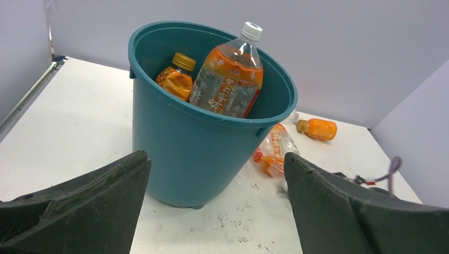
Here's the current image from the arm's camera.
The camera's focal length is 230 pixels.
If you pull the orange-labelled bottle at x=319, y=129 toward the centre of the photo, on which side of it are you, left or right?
left
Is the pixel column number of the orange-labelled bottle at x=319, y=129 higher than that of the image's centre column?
yes
